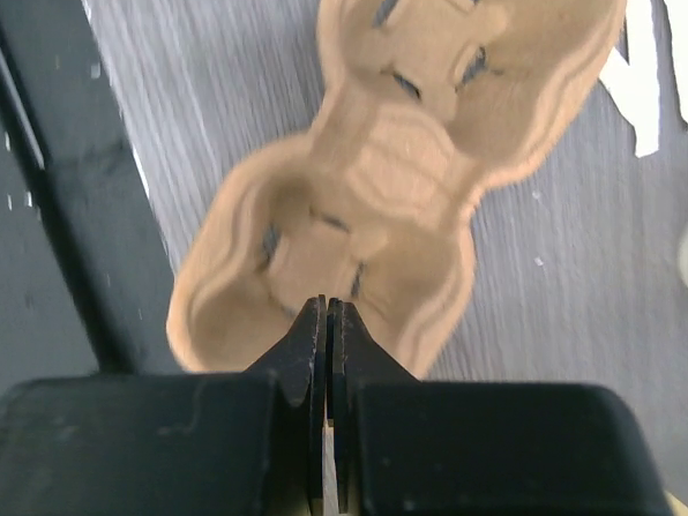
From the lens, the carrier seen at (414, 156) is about 16 cm away.
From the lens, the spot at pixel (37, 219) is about 18 cm away.
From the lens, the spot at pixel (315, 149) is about 15 cm away.
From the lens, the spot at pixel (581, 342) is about 25 cm away.
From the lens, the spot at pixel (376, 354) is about 10 cm away.
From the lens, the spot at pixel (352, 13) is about 14 cm away.
